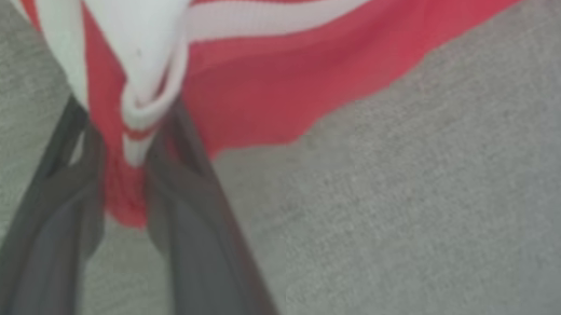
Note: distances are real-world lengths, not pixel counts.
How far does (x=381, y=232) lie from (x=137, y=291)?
0.071m

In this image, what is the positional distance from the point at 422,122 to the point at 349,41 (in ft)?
0.126

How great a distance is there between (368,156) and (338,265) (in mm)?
32

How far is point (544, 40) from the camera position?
16.8cm

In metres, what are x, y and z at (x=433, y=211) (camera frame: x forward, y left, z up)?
(0.171, -0.042, -0.015)

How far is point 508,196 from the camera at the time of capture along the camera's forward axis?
0.179 meters

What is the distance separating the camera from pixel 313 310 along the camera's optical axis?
0.165 m

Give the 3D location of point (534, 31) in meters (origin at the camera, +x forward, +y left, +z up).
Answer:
(0.166, -0.071, 0.037)

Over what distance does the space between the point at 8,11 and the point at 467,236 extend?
14.5 cm

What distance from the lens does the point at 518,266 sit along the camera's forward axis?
0.628ft

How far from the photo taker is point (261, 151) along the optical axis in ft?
0.473

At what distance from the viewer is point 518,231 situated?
0.609 feet

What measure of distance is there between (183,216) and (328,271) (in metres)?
0.094

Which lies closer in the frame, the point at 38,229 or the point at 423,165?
the point at 38,229

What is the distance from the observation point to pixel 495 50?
6.39 inches

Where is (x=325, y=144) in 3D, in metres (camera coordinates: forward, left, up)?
(0.151, -0.012, 0.004)

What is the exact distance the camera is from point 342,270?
16.5 cm

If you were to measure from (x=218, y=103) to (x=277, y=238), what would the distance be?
0.152 feet

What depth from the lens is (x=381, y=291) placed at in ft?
0.566
